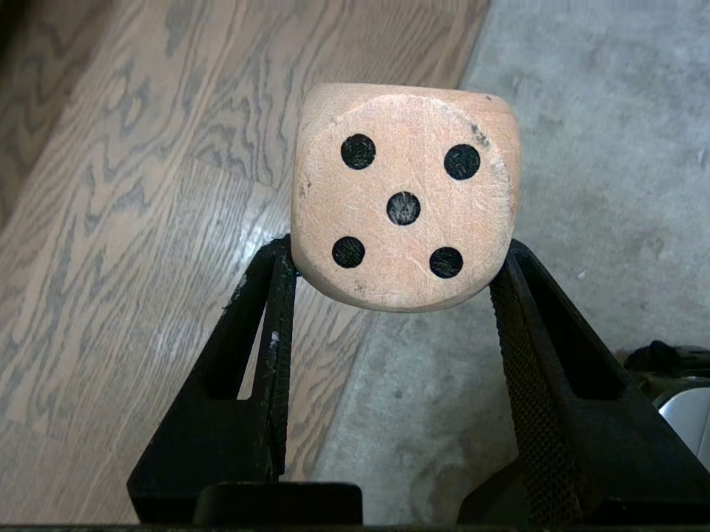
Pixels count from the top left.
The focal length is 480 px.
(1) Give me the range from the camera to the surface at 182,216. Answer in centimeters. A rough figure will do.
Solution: 61 centimeters
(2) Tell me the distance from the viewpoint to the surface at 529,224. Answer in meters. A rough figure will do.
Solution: 0.60 meters
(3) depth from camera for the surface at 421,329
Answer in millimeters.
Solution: 593 millimeters
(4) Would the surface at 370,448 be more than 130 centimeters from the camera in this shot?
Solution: No
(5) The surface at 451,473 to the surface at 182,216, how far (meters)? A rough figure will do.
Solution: 0.46 meters
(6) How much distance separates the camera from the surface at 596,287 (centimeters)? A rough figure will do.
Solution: 60 centimeters
